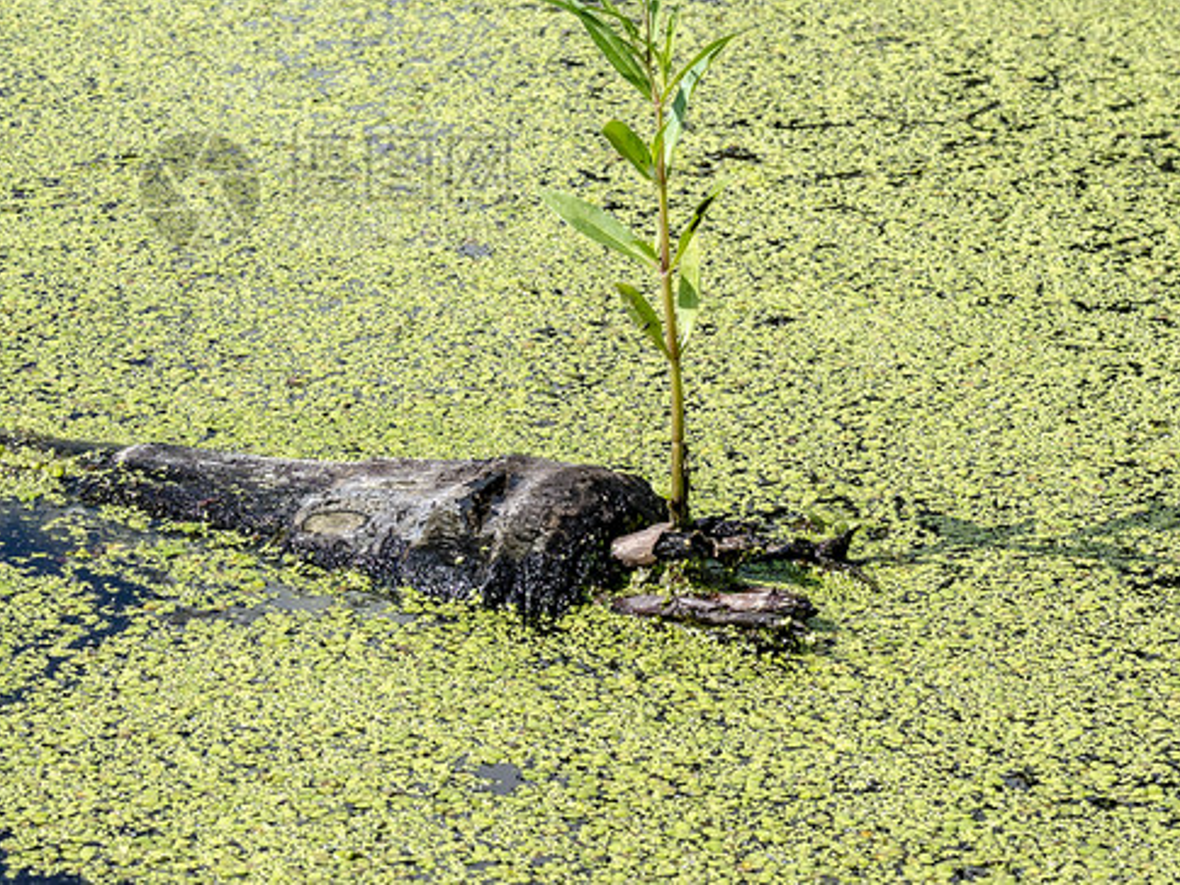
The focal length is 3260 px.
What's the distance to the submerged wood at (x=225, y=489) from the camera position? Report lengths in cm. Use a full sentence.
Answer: The range from the camera to the submerged wood at (x=225, y=489) is 227.7 cm.
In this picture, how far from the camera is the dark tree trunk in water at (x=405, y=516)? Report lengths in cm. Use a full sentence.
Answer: The dark tree trunk in water at (x=405, y=516) sits 221.7 cm from the camera.
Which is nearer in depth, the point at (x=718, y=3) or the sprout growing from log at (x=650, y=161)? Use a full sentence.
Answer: Looking at the point at (x=718, y=3) and the sprout growing from log at (x=650, y=161), what sits nearer the lens is the sprout growing from log at (x=650, y=161).
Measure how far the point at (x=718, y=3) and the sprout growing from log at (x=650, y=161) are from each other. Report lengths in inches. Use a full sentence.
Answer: The distance from the point at (x=718, y=3) to the sprout growing from log at (x=650, y=161) is 32.8 in.
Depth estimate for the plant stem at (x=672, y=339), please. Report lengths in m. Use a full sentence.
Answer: In camera coordinates, the plant stem at (x=672, y=339) has a depth of 2.219 m.
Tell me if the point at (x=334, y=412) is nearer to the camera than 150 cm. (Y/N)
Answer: N
